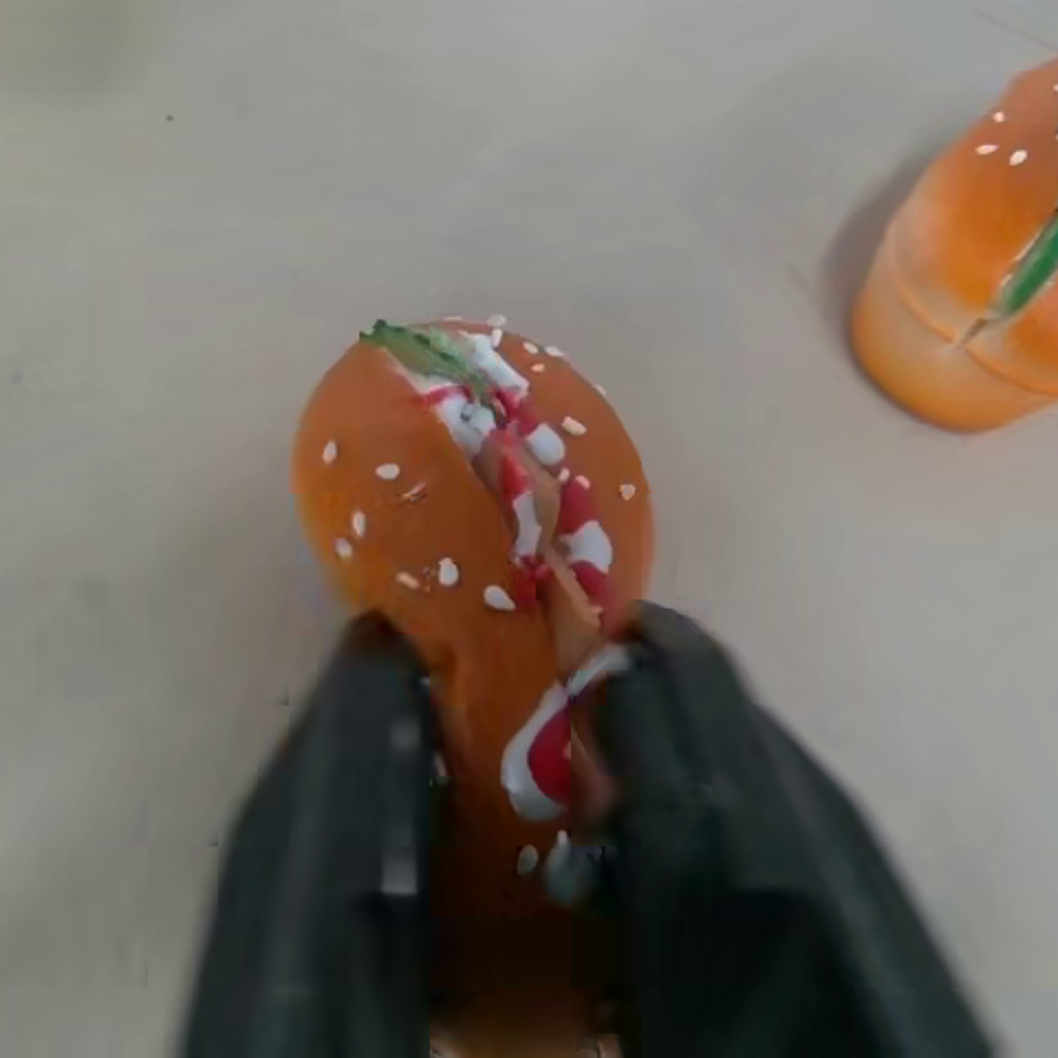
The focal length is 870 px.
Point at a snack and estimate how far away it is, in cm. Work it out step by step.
Pixel: (995, 309)
Opposite edges: (994, 109), (994, 426)
Span in pixels = 426 - 109 = 317 px
Real span ≈ 5.3 cm
Distance = focal length * real span / span in pixels = 870 * 5.3 / 317 = 14.5 cm
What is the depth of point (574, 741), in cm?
7.3
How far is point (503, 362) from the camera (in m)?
0.10
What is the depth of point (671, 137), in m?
0.18
